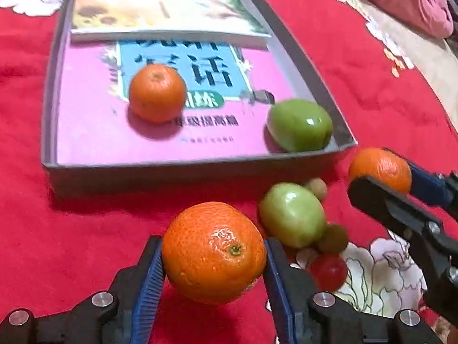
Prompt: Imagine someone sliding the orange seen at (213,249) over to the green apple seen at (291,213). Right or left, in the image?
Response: right

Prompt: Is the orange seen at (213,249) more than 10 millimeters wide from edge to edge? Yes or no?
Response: yes

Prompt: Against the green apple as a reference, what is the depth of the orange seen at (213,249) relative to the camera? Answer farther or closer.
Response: closer

